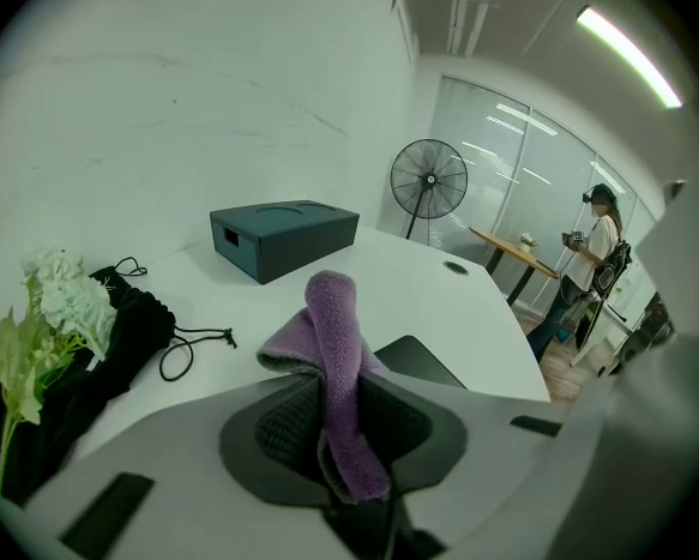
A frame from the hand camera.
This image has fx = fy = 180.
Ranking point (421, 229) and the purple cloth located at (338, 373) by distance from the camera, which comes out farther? Point (421, 229)
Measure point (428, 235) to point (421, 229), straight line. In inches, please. About 4.7 inches
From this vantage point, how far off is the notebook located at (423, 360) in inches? About 5.8 inches
